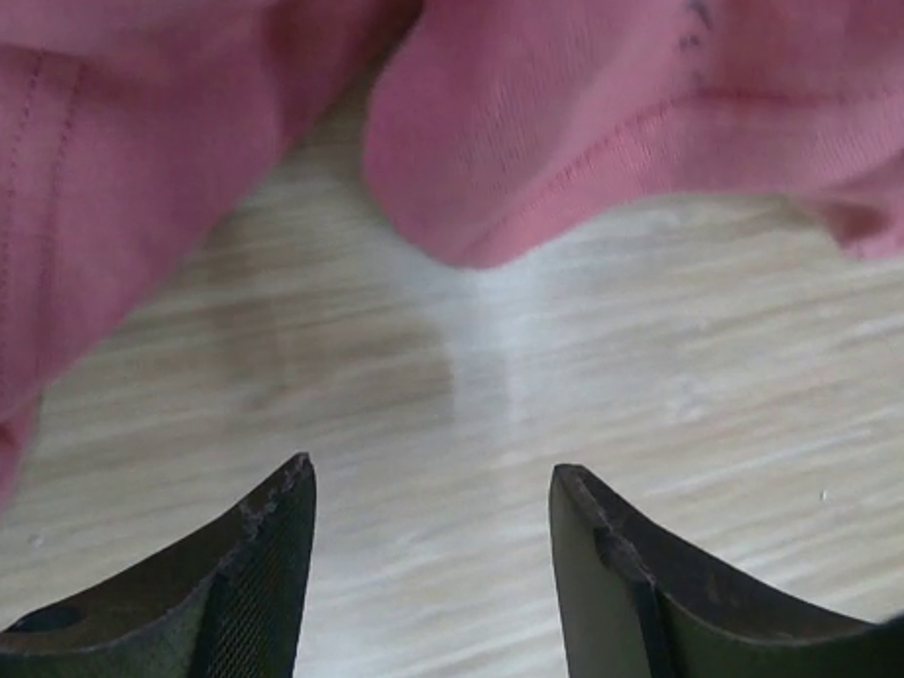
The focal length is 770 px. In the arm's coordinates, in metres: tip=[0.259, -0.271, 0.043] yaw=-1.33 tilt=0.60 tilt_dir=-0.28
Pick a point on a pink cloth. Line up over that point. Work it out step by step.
Pink cloth: at (63, 89)
Where the gripper would land: (401, 429)
Error right in the image ~ -0.057 m
Error up in the image ~ 0.072 m
Image right, in the arm's axes = (cos(yaw), sin(yaw)) = (cos(-1.33), sin(-1.33)) = (0.238, -0.971)
Image up, in the arm's axes = (-sin(yaw), cos(yaw)) = (0.971, 0.238)
Move = error right * image right + error up * image up = -0.057 * (0.238, -0.971) + 0.072 * (0.971, 0.238) = (0.056, 0.072) m
Goal = tip + move = (0.259, -0.271) + (0.056, 0.072) = (0.315, -0.199) m
Distance to move = sqrt(0.056**2 + 0.072**2) = 0.091 m
Lined up already (within 0.02 m)? 0.091 >= 0.02, so no
